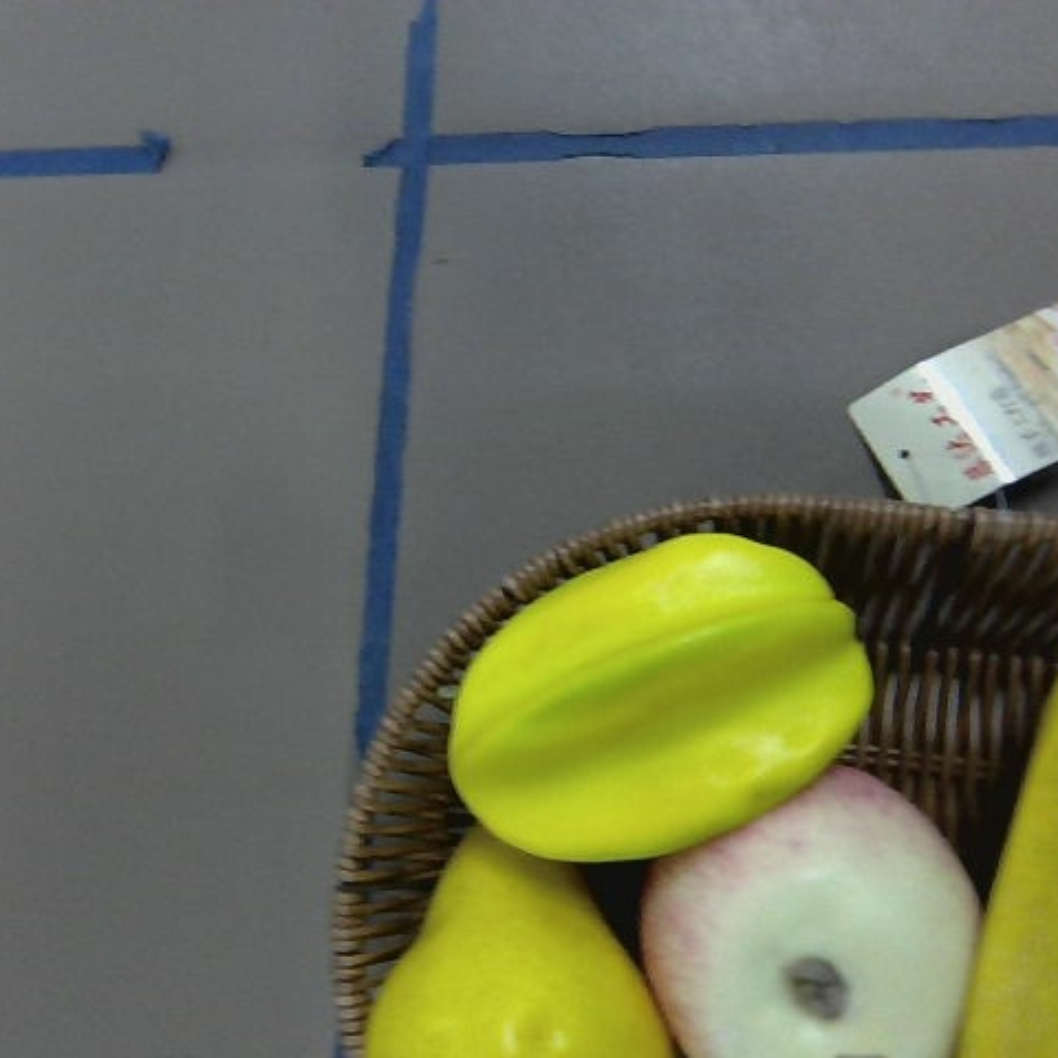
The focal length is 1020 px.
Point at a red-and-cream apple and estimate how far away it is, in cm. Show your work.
Position in the image: (805, 935)
Opposite edges: (642, 911), (979, 911)
Size in pixels = 979 − 642 = 337 px
Physical size ≈ 7.4 cm
Depth = focal length × physical size ÷ size in pixels = 1020 × 7.4 ÷ 337 = 22.4 cm
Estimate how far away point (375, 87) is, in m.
0.342
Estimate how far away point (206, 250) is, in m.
0.348
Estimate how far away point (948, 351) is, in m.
0.295
